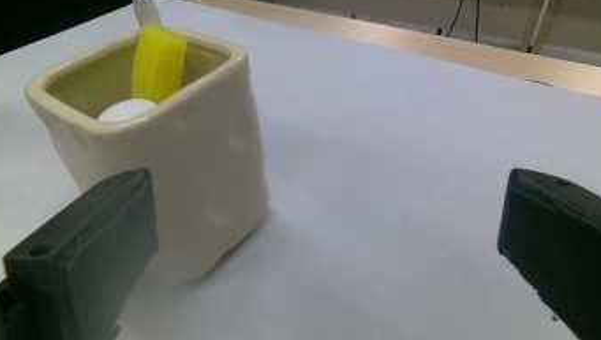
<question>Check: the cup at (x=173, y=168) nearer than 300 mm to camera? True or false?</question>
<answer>True.</answer>
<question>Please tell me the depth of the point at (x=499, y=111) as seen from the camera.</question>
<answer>The depth is 311 mm.</answer>
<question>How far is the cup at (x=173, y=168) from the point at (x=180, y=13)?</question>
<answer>About 447 mm, straight-line.</answer>
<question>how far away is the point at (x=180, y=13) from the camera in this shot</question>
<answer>It's 527 mm away.</answer>
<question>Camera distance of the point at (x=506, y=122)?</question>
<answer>It's roughly 301 mm from the lens.</answer>
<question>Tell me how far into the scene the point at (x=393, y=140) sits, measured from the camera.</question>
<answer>Roughly 292 mm from the viewpoint.</answer>
